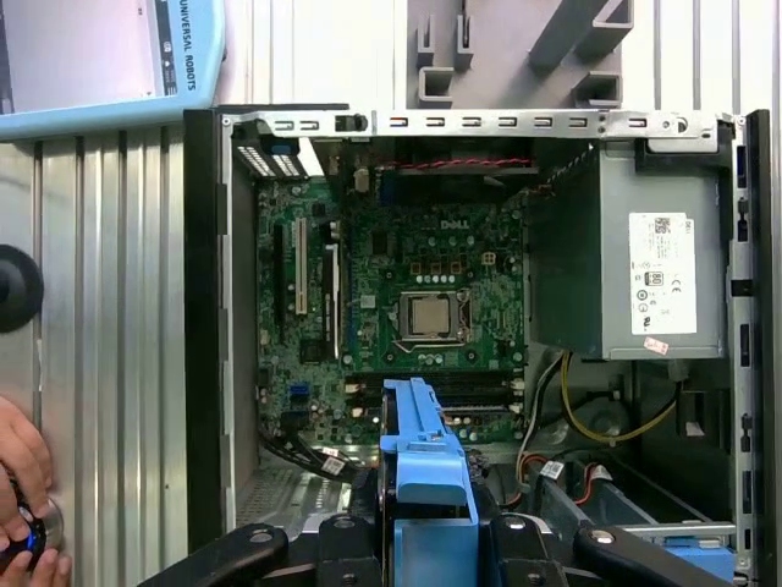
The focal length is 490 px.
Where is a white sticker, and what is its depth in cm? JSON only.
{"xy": [664, 302], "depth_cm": 30.7}
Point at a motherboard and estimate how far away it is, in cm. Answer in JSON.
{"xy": [381, 286], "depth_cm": 44.3}
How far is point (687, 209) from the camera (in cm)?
30.8
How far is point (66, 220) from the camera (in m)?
0.455
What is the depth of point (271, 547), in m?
0.100
